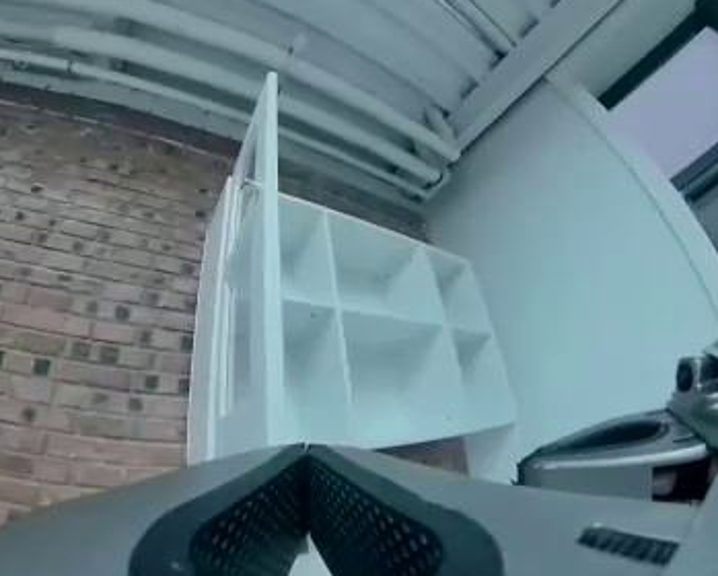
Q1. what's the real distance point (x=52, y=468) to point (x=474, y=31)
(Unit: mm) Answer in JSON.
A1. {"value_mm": 2342}

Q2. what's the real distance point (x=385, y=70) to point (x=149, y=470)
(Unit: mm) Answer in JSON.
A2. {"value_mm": 1934}

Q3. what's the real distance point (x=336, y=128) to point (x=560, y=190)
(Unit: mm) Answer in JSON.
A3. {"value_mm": 1055}

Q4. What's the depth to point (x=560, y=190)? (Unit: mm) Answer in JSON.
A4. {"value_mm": 1302}

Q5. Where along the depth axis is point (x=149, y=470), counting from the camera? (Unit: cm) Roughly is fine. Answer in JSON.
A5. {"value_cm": 57}

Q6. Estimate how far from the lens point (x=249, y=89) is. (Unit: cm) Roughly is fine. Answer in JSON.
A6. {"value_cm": 106}

